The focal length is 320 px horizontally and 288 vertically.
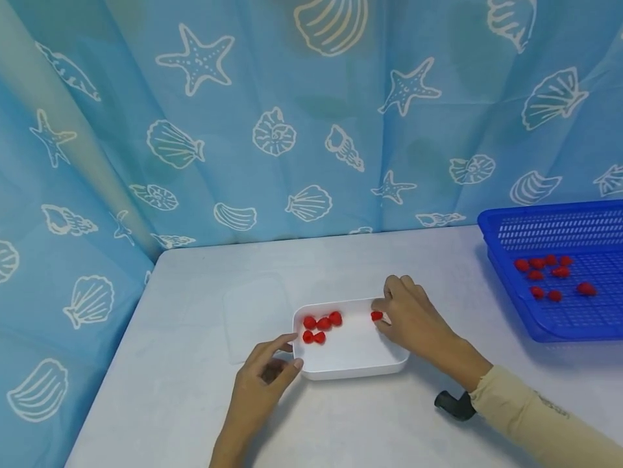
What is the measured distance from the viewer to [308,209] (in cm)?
66.6

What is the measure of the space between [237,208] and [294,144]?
0.627 ft

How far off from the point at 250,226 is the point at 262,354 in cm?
31.6

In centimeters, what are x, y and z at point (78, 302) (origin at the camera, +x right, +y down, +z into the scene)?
(-38.2, 12.4, 52.1)

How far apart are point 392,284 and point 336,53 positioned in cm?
36.7

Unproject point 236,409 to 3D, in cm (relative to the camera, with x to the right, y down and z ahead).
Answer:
(-9.7, 25.1, 41.5)

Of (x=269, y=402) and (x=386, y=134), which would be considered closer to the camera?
(x=269, y=402)

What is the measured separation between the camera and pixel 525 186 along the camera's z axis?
63.0 cm

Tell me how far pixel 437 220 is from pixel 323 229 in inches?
9.62

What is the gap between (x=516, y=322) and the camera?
527 millimetres

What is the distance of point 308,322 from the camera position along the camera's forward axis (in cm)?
54.9

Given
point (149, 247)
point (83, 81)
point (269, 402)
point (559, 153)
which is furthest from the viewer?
point (149, 247)

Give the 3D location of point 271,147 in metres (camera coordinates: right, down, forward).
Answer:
(-0.068, -0.164, 0.550)

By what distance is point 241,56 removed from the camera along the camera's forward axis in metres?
0.441

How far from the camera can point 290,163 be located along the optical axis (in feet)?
1.891

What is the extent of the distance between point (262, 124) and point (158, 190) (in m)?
0.259

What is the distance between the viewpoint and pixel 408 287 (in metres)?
0.478

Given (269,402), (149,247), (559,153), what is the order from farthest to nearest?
(149,247) > (559,153) > (269,402)

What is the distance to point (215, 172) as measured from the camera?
586 mm

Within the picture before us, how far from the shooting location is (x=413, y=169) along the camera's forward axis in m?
0.604

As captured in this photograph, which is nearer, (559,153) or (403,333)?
(403,333)

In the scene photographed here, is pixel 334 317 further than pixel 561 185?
No

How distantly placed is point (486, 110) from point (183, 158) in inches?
19.69
